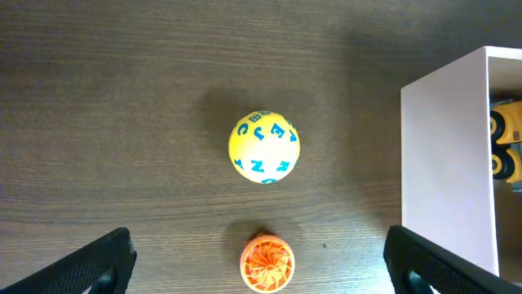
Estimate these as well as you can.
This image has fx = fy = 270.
In image coordinates where y increases downward, which object has the smaller y value: the orange disc or the yellow ball? Answer: the yellow ball
If you spun the picture half a turn, which of the yellow ball or the orange disc would sit lower in the frame? Answer: the yellow ball
